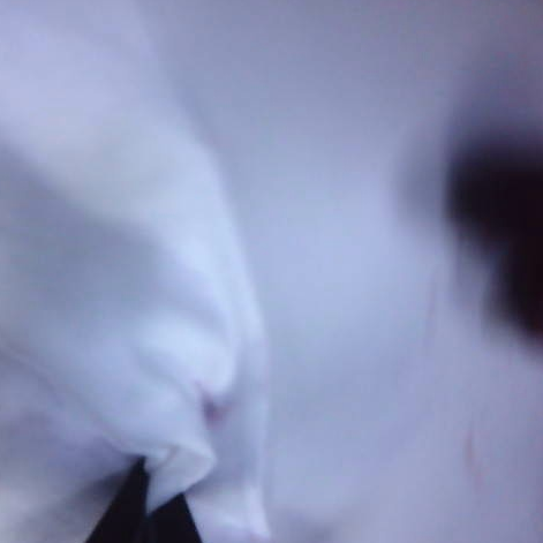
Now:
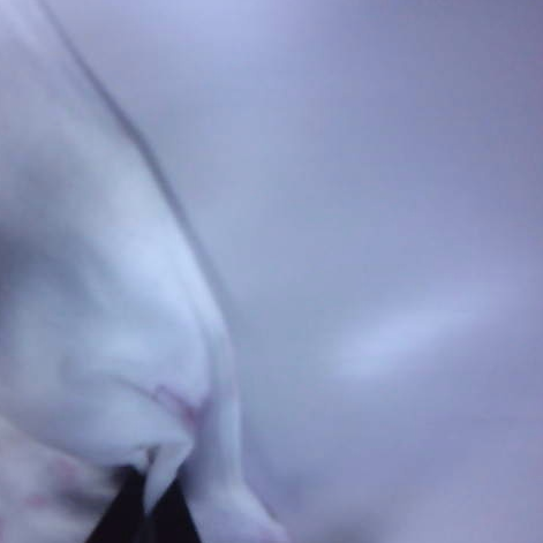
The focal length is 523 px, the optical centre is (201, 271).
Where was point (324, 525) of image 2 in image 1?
out of view
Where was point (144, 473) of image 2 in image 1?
on the gripper
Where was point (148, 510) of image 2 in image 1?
on the gripper
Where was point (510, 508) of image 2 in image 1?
out of view
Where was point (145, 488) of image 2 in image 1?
on the gripper
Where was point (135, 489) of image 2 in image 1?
on the gripper
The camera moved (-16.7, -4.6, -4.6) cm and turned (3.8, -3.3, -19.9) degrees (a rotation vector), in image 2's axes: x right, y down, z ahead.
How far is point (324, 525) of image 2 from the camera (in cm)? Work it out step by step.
Match in image 1: out of view, so can't triangulate
Depth by eye ≈ 11.5 cm
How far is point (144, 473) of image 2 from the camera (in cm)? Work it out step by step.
Match in image 1: it moves with the camera, so can't triangulate
Depth by eye ≈ 9.2 cm
